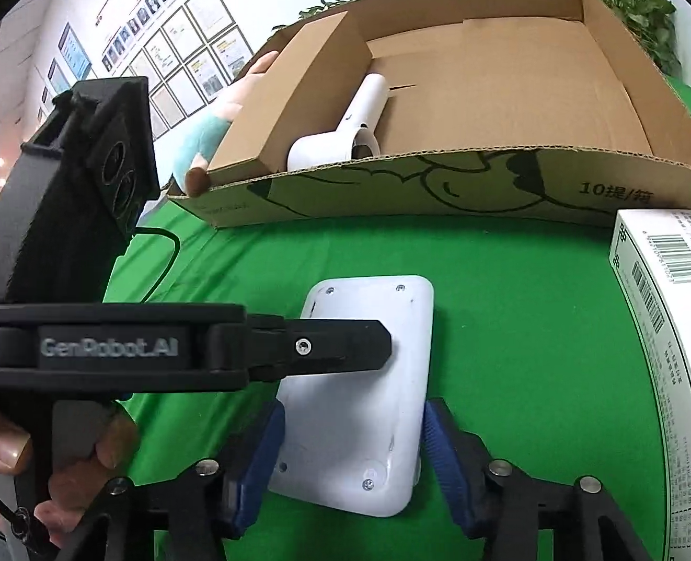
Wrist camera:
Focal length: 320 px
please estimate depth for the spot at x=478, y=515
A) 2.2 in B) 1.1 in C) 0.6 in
A
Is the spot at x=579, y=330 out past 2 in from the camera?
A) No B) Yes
B
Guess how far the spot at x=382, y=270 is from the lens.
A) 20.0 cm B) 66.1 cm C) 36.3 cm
A
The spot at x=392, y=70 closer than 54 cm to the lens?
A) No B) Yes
B
